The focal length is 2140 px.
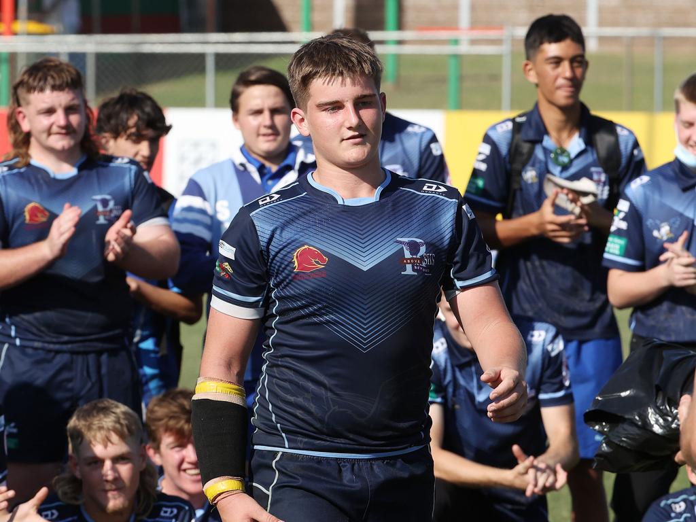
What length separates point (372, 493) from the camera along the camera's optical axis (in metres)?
6.56

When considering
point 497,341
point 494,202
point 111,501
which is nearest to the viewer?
point 497,341

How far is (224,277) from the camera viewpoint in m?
6.77

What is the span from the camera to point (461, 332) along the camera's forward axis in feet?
31.4

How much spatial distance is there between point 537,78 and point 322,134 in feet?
17.1

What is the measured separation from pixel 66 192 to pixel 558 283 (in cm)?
281

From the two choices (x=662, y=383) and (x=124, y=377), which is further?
(x=124, y=377)

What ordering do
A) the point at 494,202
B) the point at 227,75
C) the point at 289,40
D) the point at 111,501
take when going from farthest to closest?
the point at 227,75
the point at 289,40
the point at 494,202
the point at 111,501

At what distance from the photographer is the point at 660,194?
409 inches

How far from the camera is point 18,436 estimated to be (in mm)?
9984

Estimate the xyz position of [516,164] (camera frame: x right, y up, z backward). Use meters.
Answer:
(0.91, 0.52, -11.48)

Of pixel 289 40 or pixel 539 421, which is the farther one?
pixel 289 40

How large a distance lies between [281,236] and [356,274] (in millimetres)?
267

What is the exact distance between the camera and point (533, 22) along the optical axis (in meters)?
12.4

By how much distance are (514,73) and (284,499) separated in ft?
165

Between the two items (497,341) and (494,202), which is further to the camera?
(494,202)

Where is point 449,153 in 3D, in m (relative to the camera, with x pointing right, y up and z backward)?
(1.33, 1.40, -27.97)

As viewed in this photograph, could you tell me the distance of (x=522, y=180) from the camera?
1151 centimetres

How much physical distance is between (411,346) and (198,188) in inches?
177

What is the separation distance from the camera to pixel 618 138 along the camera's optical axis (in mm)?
11562

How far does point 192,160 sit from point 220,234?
17795mm

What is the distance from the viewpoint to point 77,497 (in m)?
9.41

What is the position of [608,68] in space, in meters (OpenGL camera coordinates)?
(6.84, 5.06, -56.16)
